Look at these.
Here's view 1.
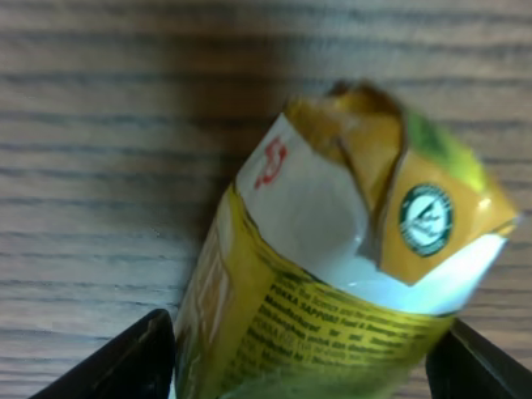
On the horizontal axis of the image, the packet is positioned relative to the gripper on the right.
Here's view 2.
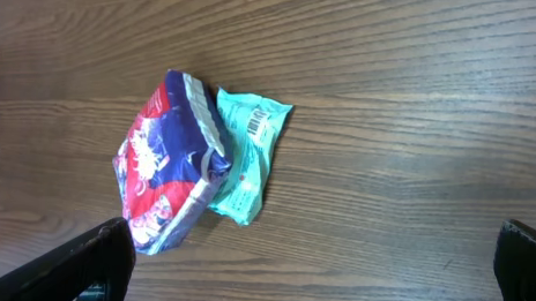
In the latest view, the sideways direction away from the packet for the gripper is right.
